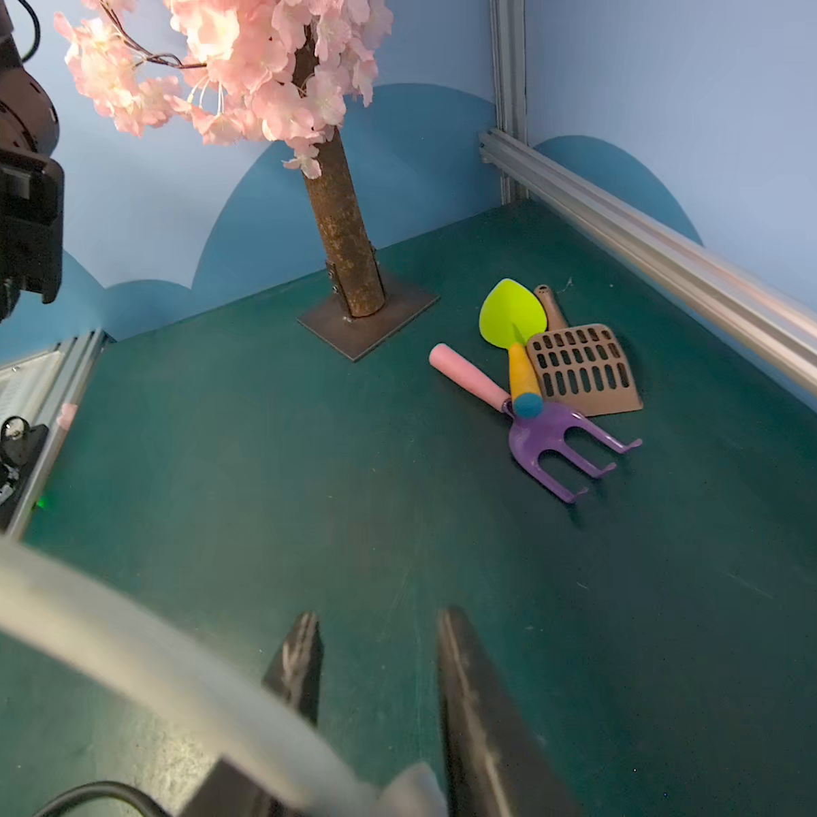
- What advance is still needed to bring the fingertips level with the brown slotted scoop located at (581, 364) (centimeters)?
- 33.4 cm.
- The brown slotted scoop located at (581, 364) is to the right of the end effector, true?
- Yes.
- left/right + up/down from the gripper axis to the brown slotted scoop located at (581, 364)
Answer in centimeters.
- Right 19.5 cm, down 9.1 cm.
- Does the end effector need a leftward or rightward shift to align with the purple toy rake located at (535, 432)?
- Right.
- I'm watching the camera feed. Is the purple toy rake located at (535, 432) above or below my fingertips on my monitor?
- Above.
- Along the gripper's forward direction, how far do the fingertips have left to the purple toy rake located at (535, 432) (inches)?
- 11.1 in.
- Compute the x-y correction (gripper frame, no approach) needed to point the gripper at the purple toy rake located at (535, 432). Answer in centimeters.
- Right 14.2 cm, down 12.9 cm.
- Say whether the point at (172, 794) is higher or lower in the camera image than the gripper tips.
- Lower.
